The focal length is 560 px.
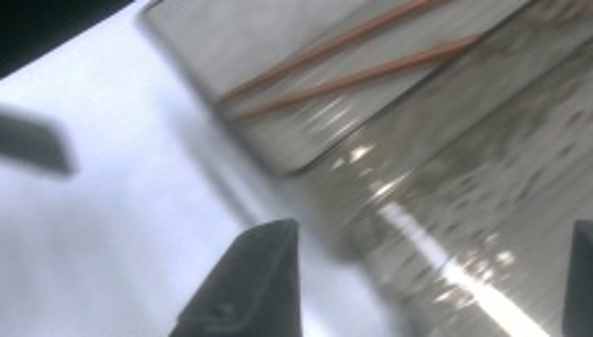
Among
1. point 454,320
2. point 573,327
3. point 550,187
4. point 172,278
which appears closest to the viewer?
point 573,327

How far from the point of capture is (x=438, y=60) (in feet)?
1.058

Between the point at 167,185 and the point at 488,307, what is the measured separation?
7.68 inches

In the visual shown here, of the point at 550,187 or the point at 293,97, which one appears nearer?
the point at 550,187

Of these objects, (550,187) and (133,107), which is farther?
(133,107)

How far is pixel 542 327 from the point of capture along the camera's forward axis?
0.714 ft

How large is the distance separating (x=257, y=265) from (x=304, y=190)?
5.31 inches

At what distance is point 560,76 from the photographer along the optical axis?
209 millimetres

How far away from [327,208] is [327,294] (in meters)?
0.054

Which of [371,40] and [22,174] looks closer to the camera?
[371,40]

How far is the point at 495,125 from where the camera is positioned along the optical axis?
0.205m

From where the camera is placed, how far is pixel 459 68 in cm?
22.2

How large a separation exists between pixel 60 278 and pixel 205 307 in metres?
0.278

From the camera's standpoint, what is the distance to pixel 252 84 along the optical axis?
1.173 ft

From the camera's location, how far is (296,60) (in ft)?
1.177

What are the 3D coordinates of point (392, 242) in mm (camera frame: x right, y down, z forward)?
(37, 28, 211)

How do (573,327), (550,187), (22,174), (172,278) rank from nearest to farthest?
(573,327) → (550,187) → (172,278) → (22,174)

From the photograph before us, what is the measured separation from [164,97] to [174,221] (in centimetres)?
9.9

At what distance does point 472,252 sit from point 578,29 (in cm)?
11.2

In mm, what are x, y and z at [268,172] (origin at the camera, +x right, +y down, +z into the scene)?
(-10, 2, 224)

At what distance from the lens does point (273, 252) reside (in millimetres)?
86

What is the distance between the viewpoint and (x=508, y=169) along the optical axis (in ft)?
0.759

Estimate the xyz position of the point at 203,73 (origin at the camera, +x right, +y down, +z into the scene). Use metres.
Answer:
(-0.052, -0.054, 0.345)
